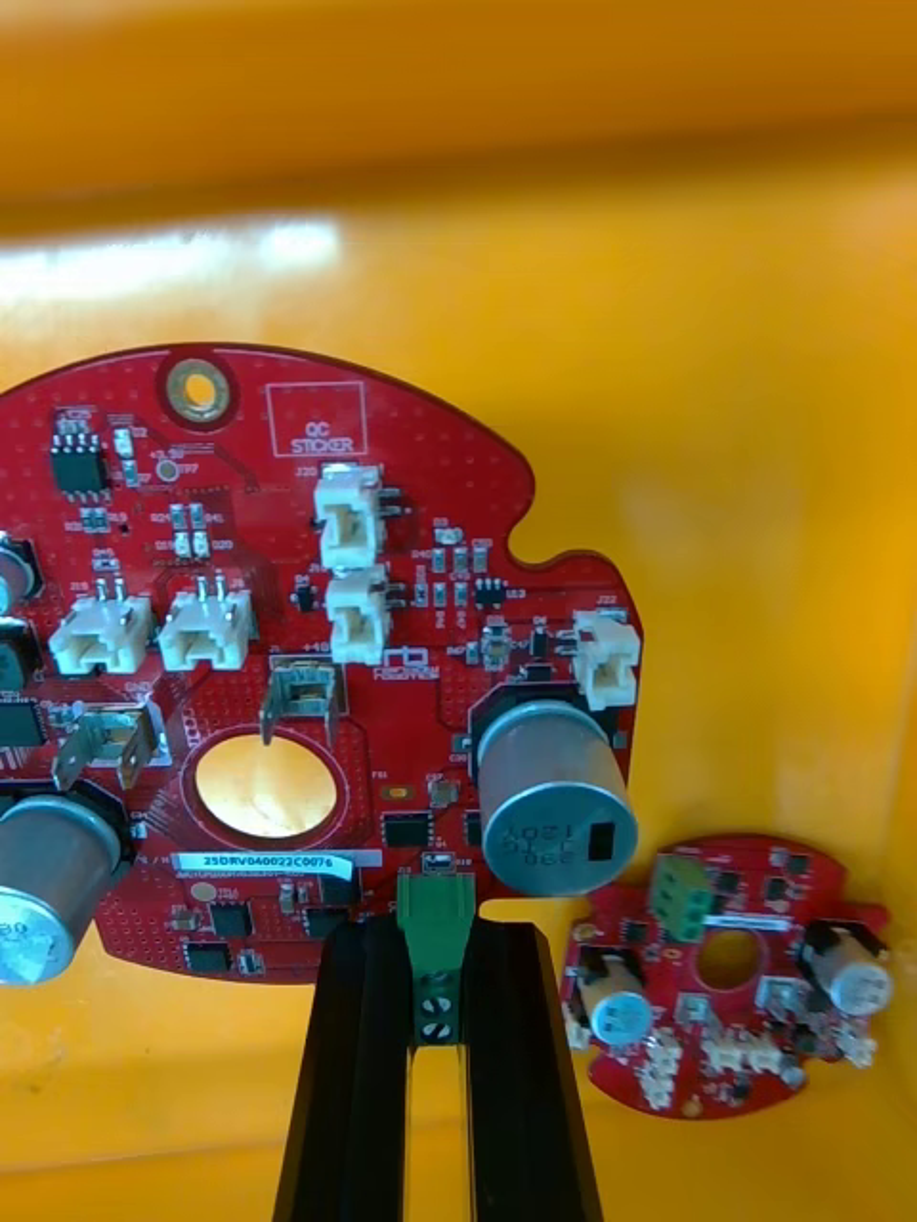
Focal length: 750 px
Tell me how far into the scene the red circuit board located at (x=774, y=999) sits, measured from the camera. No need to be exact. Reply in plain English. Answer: Measured from the camera, the red circuit board located at (x=774, y=999) is 21 cm away.
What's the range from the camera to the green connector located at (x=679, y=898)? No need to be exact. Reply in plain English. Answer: The green connector located at (x=679, y=898) appears at a camera distance of 19 cm.
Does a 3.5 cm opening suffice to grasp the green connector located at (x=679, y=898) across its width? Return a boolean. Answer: True
